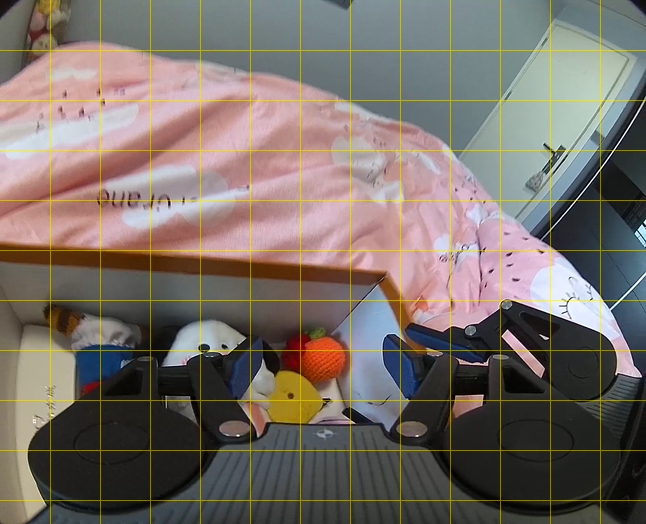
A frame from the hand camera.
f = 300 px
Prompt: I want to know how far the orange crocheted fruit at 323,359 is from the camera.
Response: 25.2cm, roughly.

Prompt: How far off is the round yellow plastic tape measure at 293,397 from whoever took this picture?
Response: Around 23.0cm.

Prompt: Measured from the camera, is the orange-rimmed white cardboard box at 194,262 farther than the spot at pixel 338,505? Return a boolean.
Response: True

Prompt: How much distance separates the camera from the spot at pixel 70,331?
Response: 14.5cm or so.

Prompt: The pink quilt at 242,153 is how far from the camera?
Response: Somewhere near 33.6cm.

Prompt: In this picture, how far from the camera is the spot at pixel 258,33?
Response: That's 129.6cm.

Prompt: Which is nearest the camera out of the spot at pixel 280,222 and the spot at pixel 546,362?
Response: I'd say the spot at pixel 546,362.

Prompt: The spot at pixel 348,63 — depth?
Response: 156.5cm, roughly.

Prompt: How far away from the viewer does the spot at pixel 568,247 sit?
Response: The spot at pixel 568,247 sits about 155.4cm away.

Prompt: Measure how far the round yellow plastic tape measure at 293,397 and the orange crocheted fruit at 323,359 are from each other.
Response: Close to 4.3cm.

